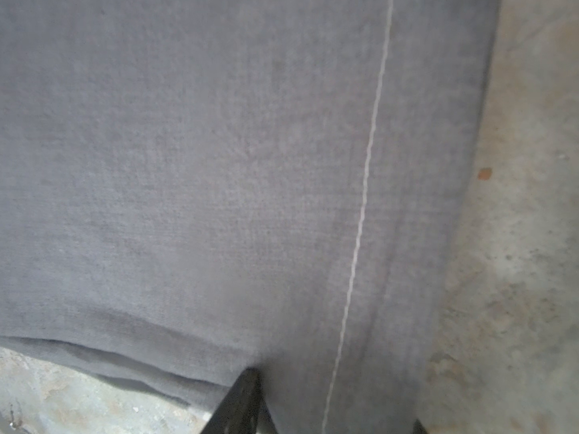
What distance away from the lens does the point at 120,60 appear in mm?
88

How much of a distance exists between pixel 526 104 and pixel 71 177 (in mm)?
146

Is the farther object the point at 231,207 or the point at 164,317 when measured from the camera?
the point at 164,317

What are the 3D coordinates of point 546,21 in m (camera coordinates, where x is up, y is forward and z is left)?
(0.050, 0.068, -0.071)

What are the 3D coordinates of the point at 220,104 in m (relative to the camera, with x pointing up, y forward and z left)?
(0.029, 0.077, 0.019)

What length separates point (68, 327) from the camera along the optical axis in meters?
0.124

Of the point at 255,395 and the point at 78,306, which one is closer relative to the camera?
the point at 255,395

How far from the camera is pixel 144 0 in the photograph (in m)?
0.083

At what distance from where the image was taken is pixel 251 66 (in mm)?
73

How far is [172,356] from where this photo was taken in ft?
0.357

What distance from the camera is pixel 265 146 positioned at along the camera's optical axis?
7.4 cm

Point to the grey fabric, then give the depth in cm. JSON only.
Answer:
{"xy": [188, 161], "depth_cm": 8.4}

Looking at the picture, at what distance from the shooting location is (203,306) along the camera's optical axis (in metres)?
0.097

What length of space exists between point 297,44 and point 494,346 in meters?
0.102

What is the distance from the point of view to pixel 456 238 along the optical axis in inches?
3.16

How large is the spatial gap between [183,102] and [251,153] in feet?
0.084

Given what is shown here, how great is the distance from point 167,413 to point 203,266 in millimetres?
86
